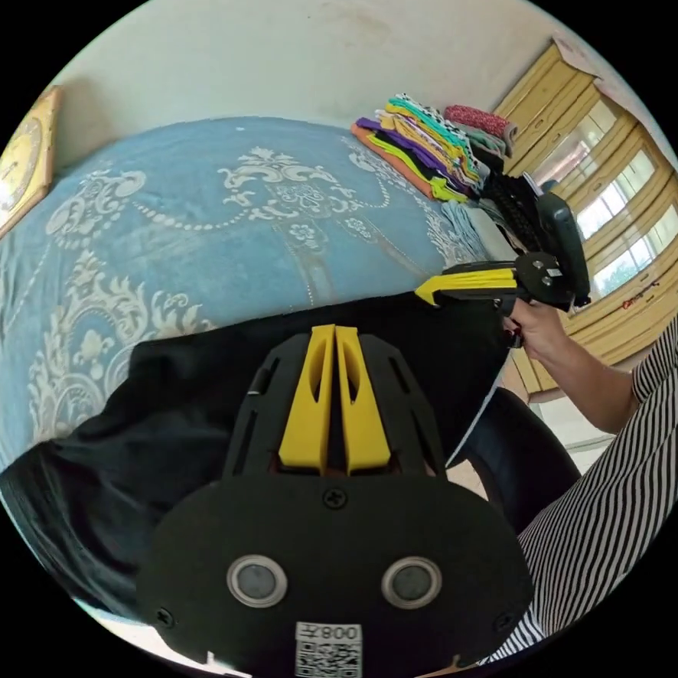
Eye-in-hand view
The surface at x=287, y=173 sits 0.510 metres from the camera.
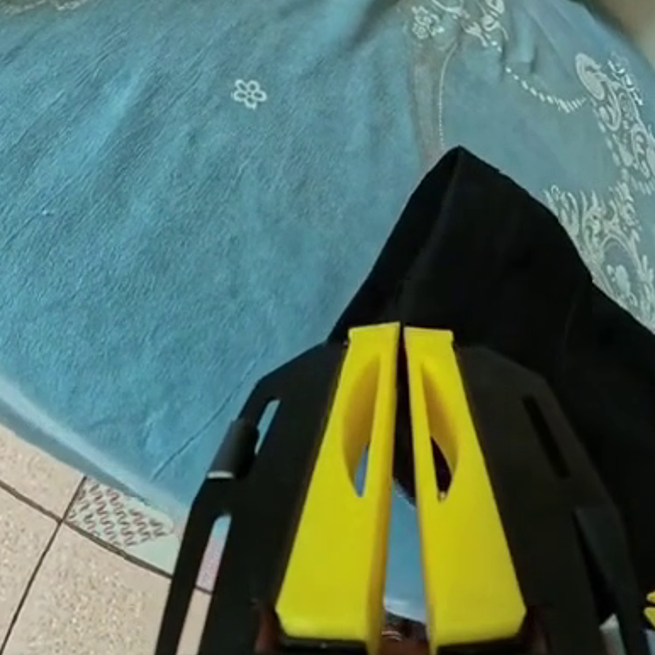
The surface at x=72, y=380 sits 0.290 metres from the camera.
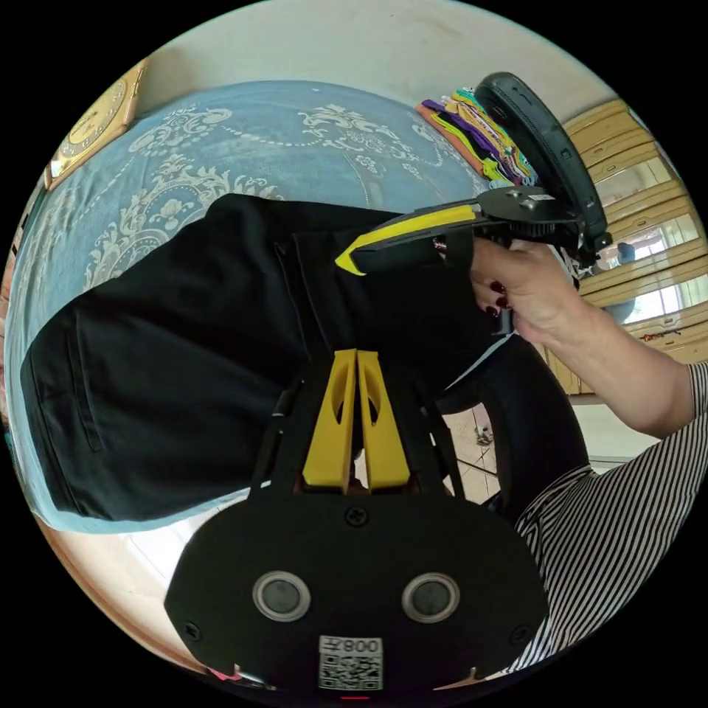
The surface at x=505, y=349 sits 0.517 metres from the camera.
